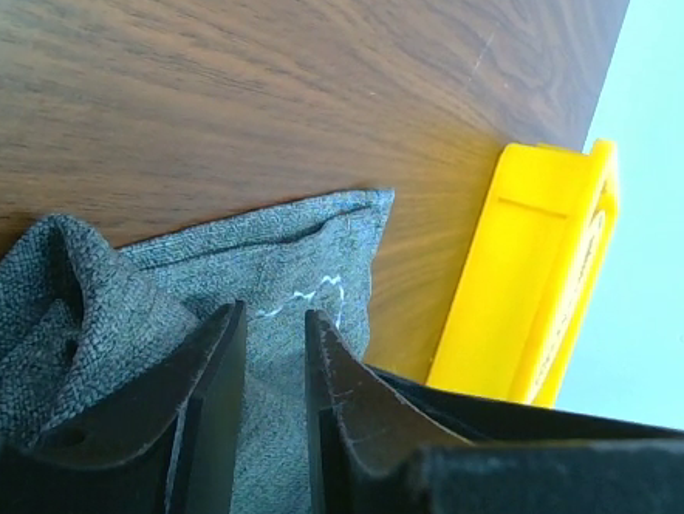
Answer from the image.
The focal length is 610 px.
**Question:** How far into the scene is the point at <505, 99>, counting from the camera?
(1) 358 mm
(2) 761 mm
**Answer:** (1) 358 mm

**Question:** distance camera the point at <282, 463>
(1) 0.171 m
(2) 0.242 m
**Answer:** (1) 0.171 m

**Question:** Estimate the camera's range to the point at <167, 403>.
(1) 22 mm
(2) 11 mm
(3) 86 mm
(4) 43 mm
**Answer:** (3) 86 mm

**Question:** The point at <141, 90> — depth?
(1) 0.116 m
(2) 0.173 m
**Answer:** (1) 0.116 m

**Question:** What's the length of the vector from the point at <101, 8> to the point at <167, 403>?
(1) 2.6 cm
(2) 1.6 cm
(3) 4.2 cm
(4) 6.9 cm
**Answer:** (4) 6.9 cm

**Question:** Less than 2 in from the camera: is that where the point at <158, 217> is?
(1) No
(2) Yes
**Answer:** (1) No

